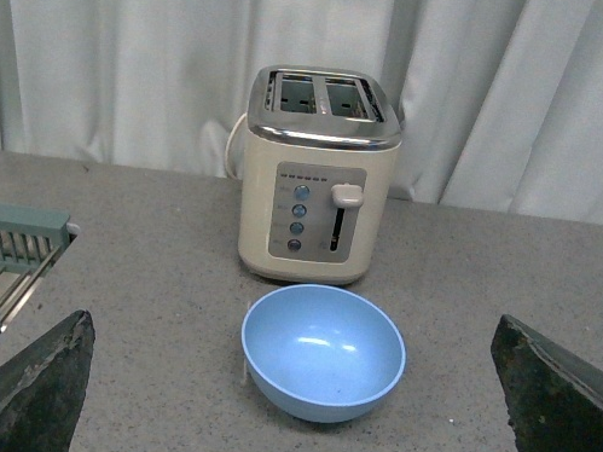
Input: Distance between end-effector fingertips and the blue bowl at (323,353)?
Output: Approximately 37.1 centimeters.
